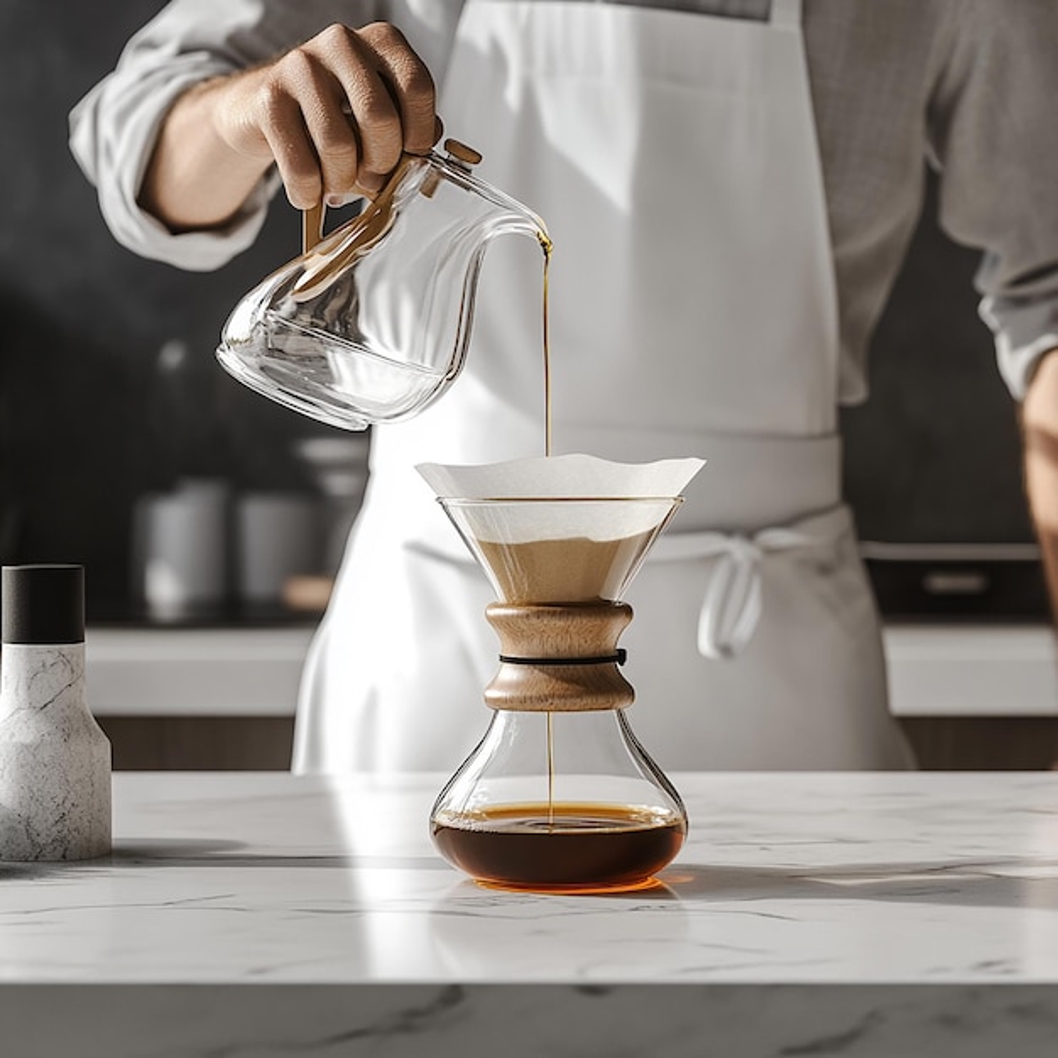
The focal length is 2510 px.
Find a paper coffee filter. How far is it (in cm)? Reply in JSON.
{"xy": [568, 487], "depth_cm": 124.6}
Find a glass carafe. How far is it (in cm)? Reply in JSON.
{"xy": [560, 707], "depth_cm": 124.7}
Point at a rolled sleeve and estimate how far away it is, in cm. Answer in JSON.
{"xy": [129, 152], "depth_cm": 180.8}
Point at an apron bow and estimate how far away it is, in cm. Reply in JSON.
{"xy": [730, 582], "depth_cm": 188.6}
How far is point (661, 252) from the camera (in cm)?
194.8
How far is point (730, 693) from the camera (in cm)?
188.4
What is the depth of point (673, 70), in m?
1.96
